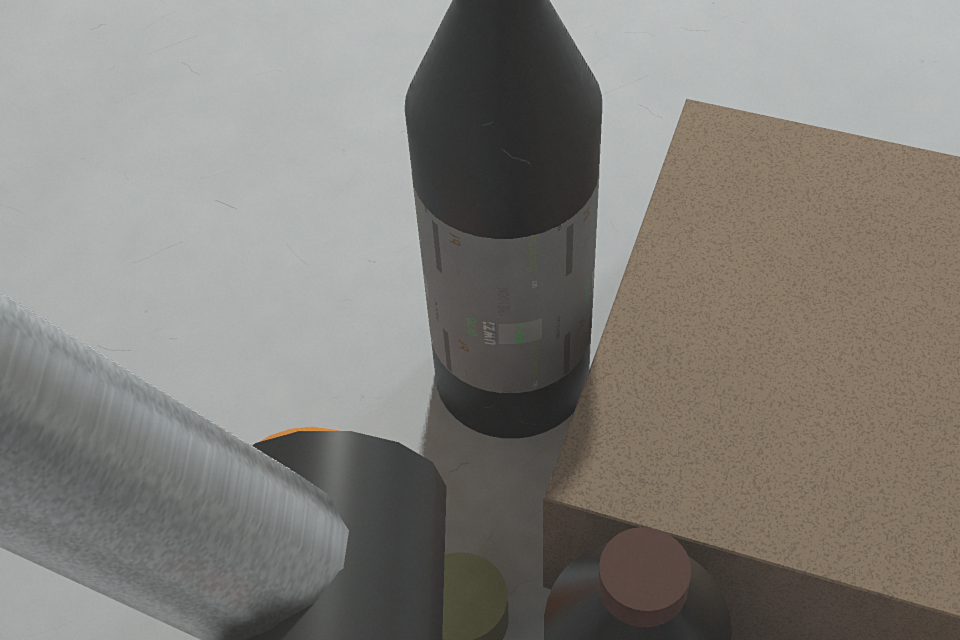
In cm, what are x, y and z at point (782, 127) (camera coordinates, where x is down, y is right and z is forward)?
(-9.2, 14.5, 64.9)

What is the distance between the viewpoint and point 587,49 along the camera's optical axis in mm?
804

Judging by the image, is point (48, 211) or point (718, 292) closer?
point (718, 292)

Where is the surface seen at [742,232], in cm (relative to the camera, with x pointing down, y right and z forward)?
(-3.9, 11.8, 61.2)

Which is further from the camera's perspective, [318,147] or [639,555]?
[318,147]

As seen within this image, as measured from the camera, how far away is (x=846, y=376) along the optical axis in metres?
0.564

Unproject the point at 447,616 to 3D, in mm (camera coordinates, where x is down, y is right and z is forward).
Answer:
(125, -14, 571)

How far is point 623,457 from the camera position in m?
0.545

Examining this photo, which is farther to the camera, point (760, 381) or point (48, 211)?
point (48, 211)

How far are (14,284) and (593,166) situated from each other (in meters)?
0.348

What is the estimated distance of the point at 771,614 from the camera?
0.549m

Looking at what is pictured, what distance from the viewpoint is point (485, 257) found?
0.538m

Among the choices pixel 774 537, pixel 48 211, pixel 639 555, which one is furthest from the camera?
pixel 48 211

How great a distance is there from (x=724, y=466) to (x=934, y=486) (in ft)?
0.268

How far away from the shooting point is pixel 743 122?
651 mm

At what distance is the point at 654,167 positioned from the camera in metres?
0.747

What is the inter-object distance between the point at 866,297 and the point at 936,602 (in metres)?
0.142

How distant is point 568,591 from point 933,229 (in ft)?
0.838

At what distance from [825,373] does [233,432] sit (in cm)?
28.0

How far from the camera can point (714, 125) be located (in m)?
0.651

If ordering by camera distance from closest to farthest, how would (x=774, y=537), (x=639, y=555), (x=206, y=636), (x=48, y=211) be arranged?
(x=206, y=636)
(x=639, y=555)
(x=774, y=537)
(x=48, y=211)

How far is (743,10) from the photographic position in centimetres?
81.9

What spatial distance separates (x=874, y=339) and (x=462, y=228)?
18.5 cm
